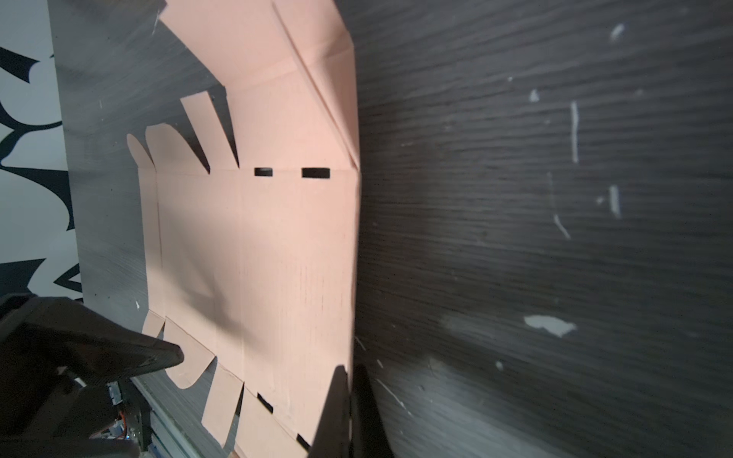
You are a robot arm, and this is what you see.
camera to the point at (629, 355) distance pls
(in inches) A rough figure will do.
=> It's roughly 3 in from the lens.
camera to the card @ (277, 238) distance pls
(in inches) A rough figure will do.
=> It's roughly 5 in from the lens.
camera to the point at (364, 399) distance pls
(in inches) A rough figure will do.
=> It's roughly 3 in from the lens.
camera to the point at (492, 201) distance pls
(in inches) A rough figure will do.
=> It's roughly 4 in from the lens.
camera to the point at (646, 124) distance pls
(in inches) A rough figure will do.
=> It's roughly 3 in from the lens.
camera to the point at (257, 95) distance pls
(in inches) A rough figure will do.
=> It's roughly 5 in from the lens.
